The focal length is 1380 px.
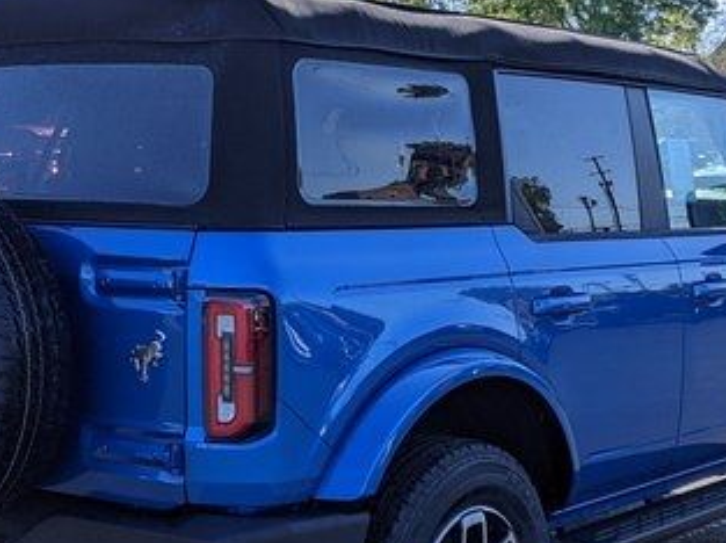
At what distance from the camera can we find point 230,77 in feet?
11.3

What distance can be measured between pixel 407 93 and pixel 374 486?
114cm

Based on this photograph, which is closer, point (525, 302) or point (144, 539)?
point (144, 539)

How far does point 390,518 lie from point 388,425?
249 mm

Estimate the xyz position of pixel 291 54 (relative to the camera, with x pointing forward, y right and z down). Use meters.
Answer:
(3.51, -0.18, -0.54)

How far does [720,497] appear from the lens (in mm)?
4852

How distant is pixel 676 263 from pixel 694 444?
66cm

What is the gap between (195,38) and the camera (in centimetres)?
351

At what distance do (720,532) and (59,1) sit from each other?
3.89 meters

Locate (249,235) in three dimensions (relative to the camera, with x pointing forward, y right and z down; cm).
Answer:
(329, -27, -8)

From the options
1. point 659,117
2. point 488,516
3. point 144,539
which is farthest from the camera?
point 659,117

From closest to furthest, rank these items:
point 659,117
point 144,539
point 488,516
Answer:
1. point 144,539
2. point 488,516
3. point 659,117

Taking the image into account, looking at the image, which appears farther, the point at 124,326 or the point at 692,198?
the point at 692,198

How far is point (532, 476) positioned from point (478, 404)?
0.45 m

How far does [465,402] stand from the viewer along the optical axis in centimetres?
387

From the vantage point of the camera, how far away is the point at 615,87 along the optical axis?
4.72 meters

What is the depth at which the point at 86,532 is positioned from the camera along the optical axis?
3268 mm

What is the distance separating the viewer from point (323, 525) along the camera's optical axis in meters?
3.27

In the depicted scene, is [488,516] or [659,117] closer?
[488,516]

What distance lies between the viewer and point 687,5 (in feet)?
125

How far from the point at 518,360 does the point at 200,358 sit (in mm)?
1036

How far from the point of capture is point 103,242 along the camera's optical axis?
3404mm

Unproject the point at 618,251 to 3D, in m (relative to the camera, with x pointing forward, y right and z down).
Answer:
(4.40, 0.81, -0.06)
